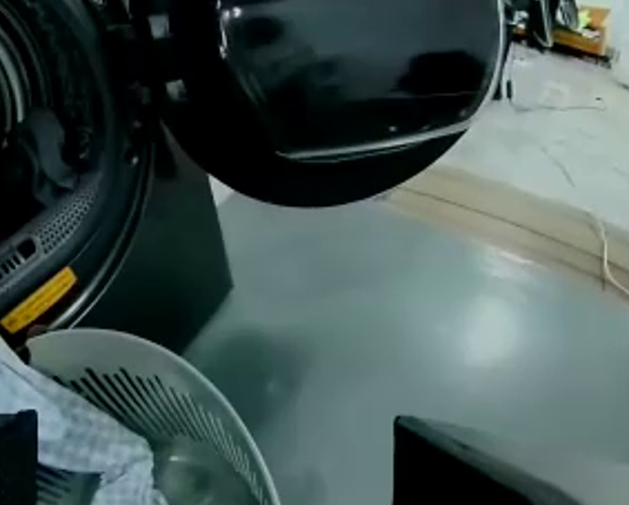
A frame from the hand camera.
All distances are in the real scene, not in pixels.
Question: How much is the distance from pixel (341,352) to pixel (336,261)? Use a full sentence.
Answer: From pixel (341,352) to pixel (336,261) it is 22.2cm.

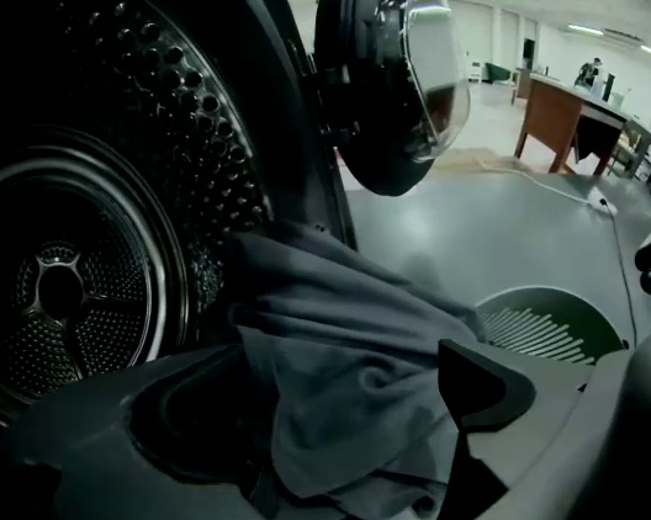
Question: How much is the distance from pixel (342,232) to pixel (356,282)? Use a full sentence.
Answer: From pixel (342,232) to pixel (356,282) it is 14.4cm.

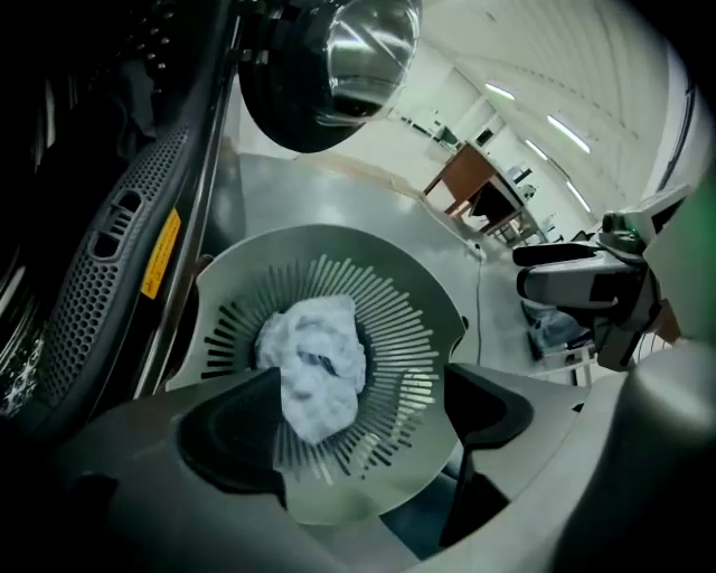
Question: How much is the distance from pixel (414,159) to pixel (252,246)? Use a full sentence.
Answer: From pixel (414,159) to pixel (252,246) it is 301.6cm.

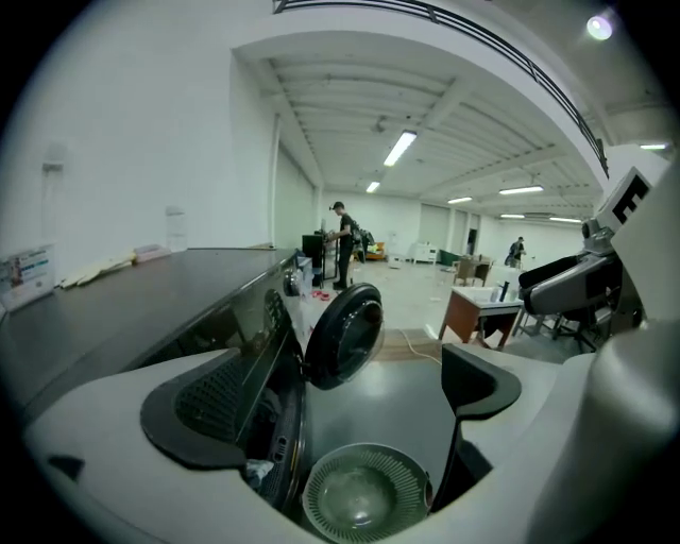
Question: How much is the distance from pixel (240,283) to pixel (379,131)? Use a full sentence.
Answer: From pixel (240,283) to pixel (379,131) it is 237.2cm.

